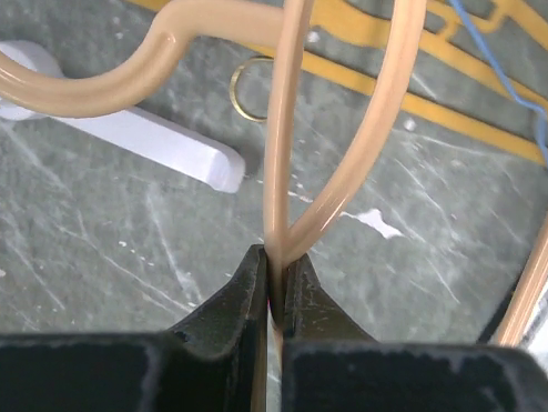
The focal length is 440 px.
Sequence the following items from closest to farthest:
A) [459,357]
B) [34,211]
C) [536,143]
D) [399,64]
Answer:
[459,357], [399,64], [536,143], [34,211]

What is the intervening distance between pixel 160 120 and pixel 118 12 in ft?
0.27

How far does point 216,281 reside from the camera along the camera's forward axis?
0.39 metres

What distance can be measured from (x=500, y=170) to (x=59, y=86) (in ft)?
1.01

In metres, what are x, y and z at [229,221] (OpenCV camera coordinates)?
(-0.037, 0.013, 0.370)

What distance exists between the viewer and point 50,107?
11.3cm

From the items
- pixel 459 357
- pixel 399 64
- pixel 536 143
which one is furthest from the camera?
pixel 536 143

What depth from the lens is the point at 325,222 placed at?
0.13 metres

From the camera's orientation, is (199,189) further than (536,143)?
Yes

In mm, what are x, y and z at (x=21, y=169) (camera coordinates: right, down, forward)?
(-216, -31, 385)

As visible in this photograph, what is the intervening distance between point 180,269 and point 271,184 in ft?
0.95

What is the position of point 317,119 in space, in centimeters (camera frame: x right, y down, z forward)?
(3.4, -6.6, 32.9)

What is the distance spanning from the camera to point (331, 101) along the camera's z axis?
1.057ft

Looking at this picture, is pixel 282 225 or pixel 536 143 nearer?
pixel 282 225

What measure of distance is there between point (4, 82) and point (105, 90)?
24 mm

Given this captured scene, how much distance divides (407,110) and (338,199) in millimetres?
212

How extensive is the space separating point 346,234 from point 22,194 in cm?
28.5

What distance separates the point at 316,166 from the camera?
34.1 centimetres

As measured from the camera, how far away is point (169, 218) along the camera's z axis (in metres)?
0.38

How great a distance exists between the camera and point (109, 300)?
419 millimetres

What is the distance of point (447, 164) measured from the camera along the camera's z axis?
32.4cm

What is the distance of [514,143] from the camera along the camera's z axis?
30.5 centimetres

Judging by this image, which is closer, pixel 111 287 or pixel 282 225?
pixel 282 225
